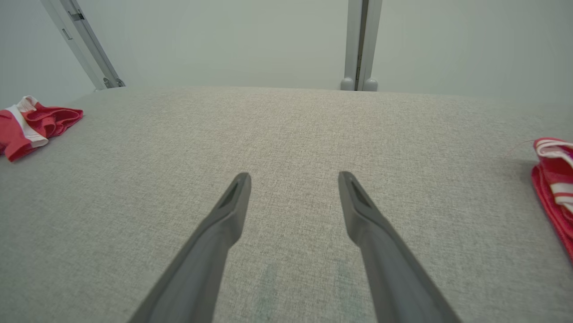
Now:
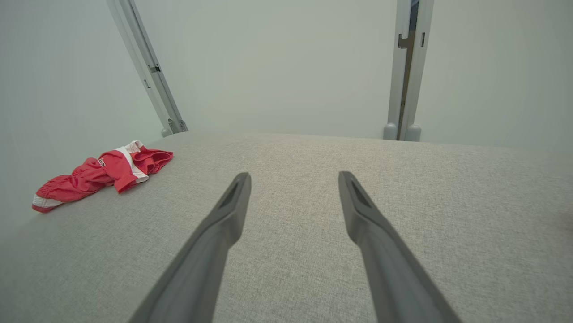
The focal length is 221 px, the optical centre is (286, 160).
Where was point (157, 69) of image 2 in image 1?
[81, 16]
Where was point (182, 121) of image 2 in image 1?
[120, 80]
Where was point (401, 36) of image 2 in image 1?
out of view
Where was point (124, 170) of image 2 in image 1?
[14, 133]
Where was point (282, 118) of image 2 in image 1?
[233, 74]
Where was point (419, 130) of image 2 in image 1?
[375, 84]
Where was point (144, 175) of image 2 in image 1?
[41, 137]
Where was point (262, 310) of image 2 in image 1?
[146, 287]
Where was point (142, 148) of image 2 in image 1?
[38, 105]
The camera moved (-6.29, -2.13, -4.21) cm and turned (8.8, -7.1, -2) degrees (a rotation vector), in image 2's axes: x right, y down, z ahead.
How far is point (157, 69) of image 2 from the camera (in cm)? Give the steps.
Match in image 1: (81, 16)
Lens distortion: too large to triangulate
Depth ≈ 100.3 cm
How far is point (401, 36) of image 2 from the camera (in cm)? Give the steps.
Match in image 1: out of view, so can't triangulate
Depth ≈ 59.9 cm
